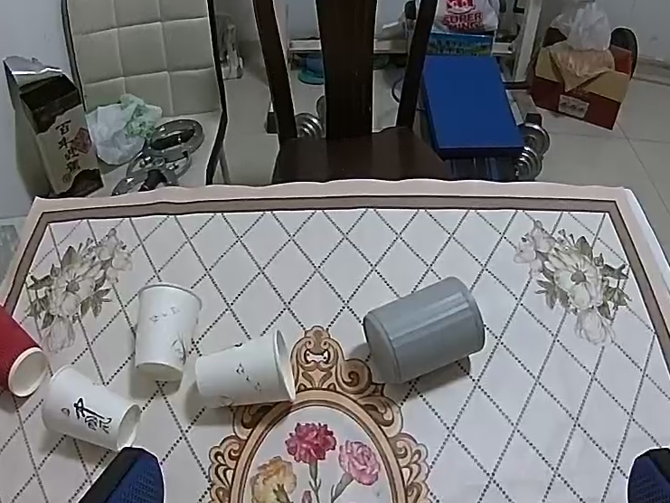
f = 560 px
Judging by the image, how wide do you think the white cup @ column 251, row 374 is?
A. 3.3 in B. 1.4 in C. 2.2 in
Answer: C. 2.2 in
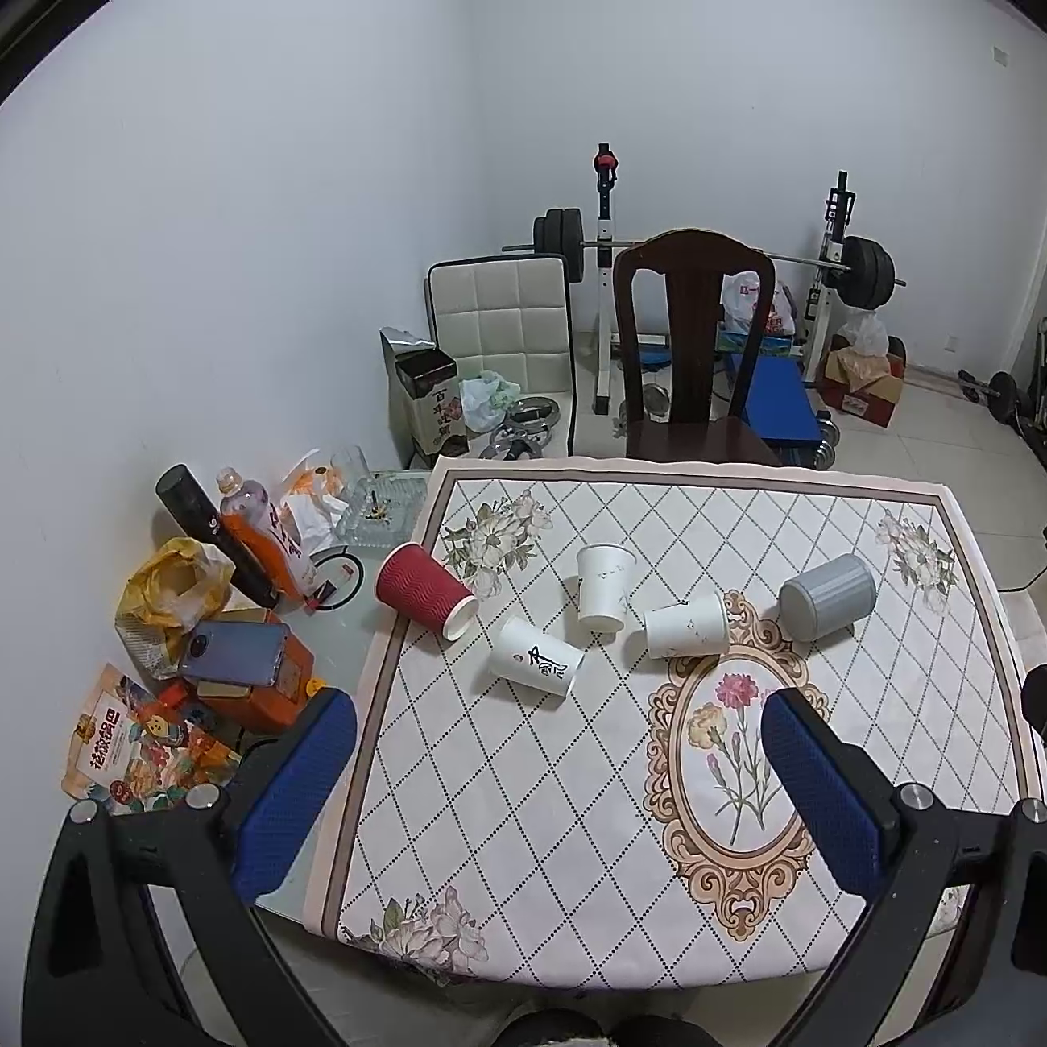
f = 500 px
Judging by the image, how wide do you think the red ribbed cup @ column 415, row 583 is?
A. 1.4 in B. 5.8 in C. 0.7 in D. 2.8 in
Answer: D. 2.8 in
